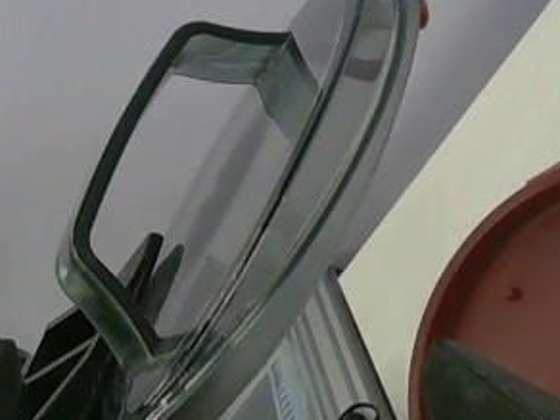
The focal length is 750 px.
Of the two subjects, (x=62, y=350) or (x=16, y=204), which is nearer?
(x=62, y=350)

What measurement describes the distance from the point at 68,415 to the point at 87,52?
0.496 metres

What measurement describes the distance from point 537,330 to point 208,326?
0.534ft

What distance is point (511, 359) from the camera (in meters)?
0.278

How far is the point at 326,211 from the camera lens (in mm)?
148

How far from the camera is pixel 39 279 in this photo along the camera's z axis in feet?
2.619

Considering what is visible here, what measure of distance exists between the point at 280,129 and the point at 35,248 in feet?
2.120

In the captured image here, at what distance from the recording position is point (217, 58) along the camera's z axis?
219 millimetres

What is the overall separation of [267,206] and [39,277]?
693 millimetres

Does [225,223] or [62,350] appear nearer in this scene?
[225,223]

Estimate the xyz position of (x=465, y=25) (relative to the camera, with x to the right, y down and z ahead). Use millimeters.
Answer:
(171, -171, 724)

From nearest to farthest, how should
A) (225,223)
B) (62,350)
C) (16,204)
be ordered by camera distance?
(225,223)
(62,350)
(16,204)

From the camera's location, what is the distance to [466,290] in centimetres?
30.7

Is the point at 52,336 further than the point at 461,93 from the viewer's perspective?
No

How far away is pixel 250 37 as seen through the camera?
219 millimetres

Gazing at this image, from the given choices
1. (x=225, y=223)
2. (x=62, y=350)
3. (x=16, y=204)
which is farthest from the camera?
(x=16, y=204)

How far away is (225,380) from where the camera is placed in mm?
152

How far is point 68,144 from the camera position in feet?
2.337

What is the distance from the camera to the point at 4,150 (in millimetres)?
702

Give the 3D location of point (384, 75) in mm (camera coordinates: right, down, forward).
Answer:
(21, -27, 157)

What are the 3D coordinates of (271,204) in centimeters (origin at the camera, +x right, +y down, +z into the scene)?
(-0.2, -0.1, 15.5)

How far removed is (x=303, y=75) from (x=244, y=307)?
65 millimetres

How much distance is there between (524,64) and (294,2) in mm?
210
